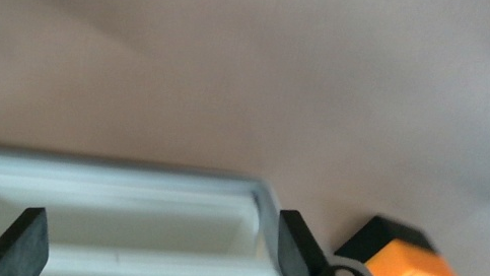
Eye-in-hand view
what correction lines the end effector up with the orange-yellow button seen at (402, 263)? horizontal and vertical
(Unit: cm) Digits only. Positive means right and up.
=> (20.9, -12.3)
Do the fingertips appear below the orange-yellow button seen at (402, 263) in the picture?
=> no
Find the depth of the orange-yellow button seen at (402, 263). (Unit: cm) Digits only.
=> 36.2
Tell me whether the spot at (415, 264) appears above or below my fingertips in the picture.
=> below
